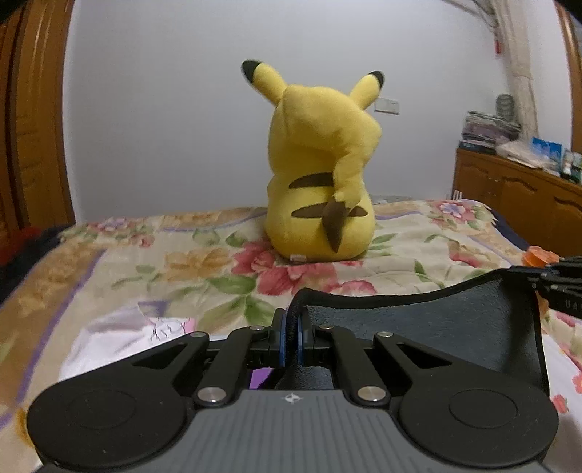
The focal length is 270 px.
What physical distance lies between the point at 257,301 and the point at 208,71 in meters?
1.334

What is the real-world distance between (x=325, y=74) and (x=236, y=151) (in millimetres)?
671

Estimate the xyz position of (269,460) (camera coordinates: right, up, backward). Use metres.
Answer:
(-0.005, -0.039, -0.039)

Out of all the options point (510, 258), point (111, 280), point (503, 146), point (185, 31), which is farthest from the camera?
point (503, 146)

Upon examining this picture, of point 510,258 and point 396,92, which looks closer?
point 510,258

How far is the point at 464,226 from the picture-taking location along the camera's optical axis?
763 millimetres

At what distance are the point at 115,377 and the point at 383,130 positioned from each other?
170.9 cm

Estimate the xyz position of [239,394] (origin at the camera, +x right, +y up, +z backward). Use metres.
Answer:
(-0.014, -0.036, -0.061)

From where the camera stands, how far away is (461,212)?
32.87 inches

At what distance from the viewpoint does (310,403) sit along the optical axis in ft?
0.189

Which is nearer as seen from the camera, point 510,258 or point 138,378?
point 138,378

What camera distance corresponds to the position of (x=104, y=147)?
1.211 metres

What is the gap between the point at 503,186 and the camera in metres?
1.193

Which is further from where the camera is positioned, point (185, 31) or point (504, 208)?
point (504, 208)

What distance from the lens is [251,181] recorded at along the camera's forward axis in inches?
57.64

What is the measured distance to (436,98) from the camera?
1.384 m

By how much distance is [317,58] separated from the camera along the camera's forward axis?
1.216 metres

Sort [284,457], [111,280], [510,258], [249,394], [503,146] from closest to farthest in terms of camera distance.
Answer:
[284,457] < [249,394] < [111,280] < [510,258] < [503,146]

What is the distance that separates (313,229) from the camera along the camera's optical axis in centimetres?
49.9

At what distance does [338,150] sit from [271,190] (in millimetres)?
189

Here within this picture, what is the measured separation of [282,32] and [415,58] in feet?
2.758

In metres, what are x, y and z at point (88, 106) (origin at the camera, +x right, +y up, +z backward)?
(-1.208, 0.858, -1.067)

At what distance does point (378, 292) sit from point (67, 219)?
1744 mm
